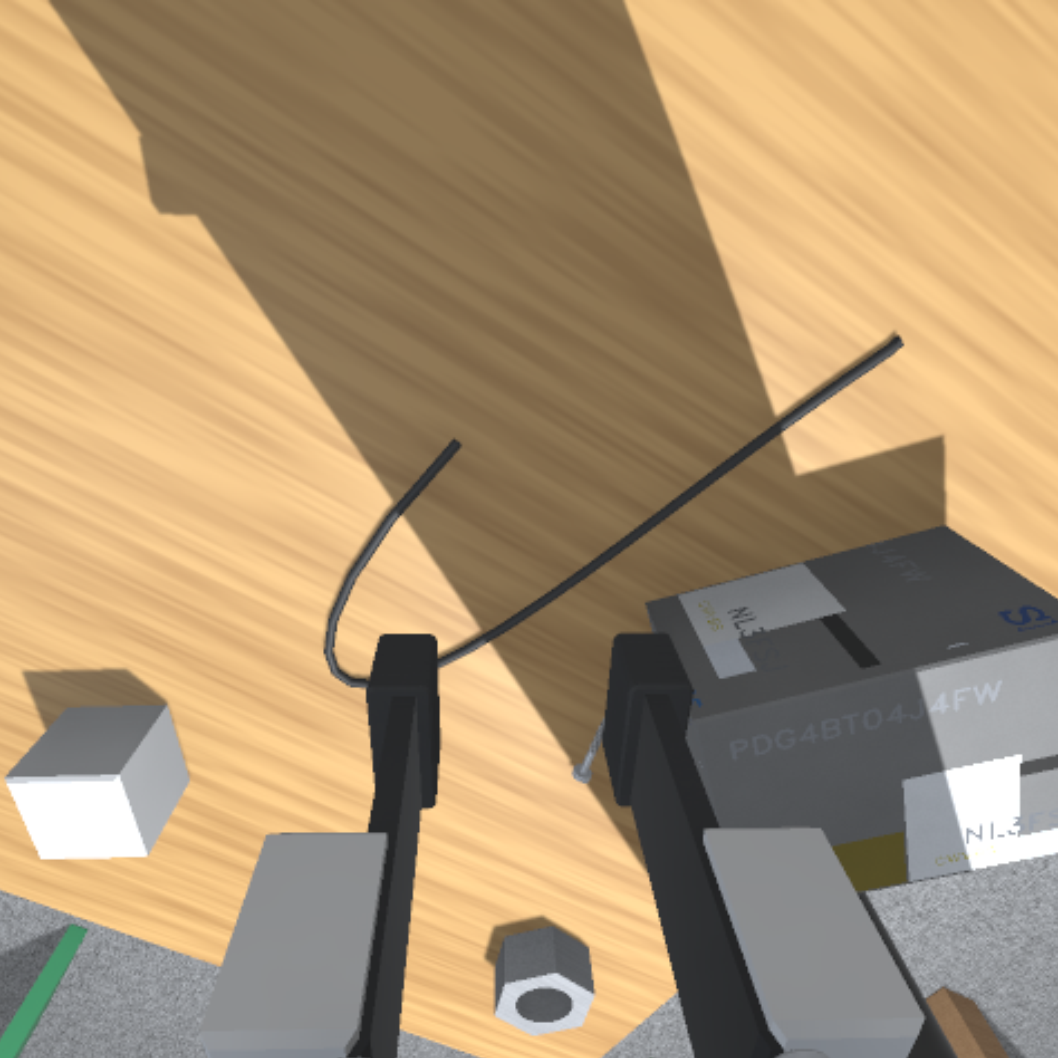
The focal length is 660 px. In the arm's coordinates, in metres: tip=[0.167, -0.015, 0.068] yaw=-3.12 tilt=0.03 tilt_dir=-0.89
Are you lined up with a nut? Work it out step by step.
Nut: at (539, 969)
Where the gripper would land: (511, 494)
Offset right in the picture ~ 0.014 m
Offset up in the picture ~ -0.203 m
Picture right, in the arm's axes = (cos(yaw), sin(yaw)) = (cos(-3.12), sin(-3.12)) = (-1.000, -0.022)
Picture up, in the arm's axes = (-sin(yaw), cos(yaw)) = (0.022, -1.000)
Move = offset right * picture right + offset up * picture up = 0.014 * (-1.000, -0.022) + (-0.203) * (0.022, -1.000) = (-0.018, 0.203) m
Target = tip + move = (0.167, -0.015) + (-0.018, 0.203) = (0.149, 0.188) m
Distance to move = sqrt((-0.018)**2 + 0.203**2) = 0.204 m
Lined up (within 0.02 m)? 0.204 >= 0.02, so no
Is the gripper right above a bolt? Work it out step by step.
Bolt: at (583, 768)
Where the gripper would land: (511, 494)
Offset right in the picture ~ 0.028 m
Offset up in the picture ~ -0.107 m
Picture right, in the arm's axes = (cos(yaw), sin(yaw)) = (cos(-3.12), sin(-3.12)) = (-1.000, -0.022)
Picture up, in the arm's axes = (-sin(yaw), cos(yaw)) = (0.022, -1.000)
Move = offset right * picture right + offset up * picture up = 0.028 * (-1.000, -0.022) + (-0.107) * (0.022, -1.000) = (-0.030, 0.106) m
Target = tip + move = (0.167, -0.015) + (-0.030, 0.106) = (0.137, 0.091) m
Distance to move = sqrt((-0.030)**2 + 0.106**2) = 0.110 m
Lined up (within 0.02 m)? 0.110 >= 0.02, so no
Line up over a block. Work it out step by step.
Block: at (101, 782)
Where the gripper would land: (511, 494)
Offset right in the picture ~ -0.128 m
Offset up in the picture ~ -0.083 m
Picture right, in the arm's axes = (cos(yaw), sin(yaw)) = (cos(-3.12), sin(-3.12)) = (-1.000, -0.022)
Picture up, in the arm's axes = (-sin(yaw), cos(yaw)) = (0.022, -1.000)
Move = offset right * picture right + offset up * picture up = -0.128 * (-1.000, -0.022) + (-0.083) * (0.022, -1.000) = (0.126, 0.086) m
Target = tip + move = (0.167, -0.015) + (0.126, 0.086) = (0.293, 0.071) m
Distance to move = sqrt(0.126**2 + 0.086**2) = 0.153 m
Lined up already (within 0.02 m)? 0.153 >= 0.02, so no
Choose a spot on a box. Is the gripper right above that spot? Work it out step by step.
Box: at (891, 706)
Where the gripper would land: (511, 494)
Offset right in the picture ~ 0.093 m
Offset up in the picture ~ -0.033 m
Picture right, in the arm's axes = (cos(yaw), sin(yaw)) = (cos(-3.12), sin(-3.12)) = (-1.000, -0.022)
Picture up, in the arm's axes = (-sin(yaw), cos(yaw)) = (0.022, -1.000)
Move = offset right * picture right + offset up * picture up = 0.093 * (-1.000, -0.022) + (-0.033) * (0.022, -1.000) = (-0.094, 0.031) m
Target = tip + move = (0.167, -0.015) + (-0.094, 0.031) = (0.073, 0.016) m
Distance to move = sqrt((-0.094)**2 + 0.031**2) = 0.099 m
Lined up (within 0.02 m)? 0.099 >= 0.02, so no
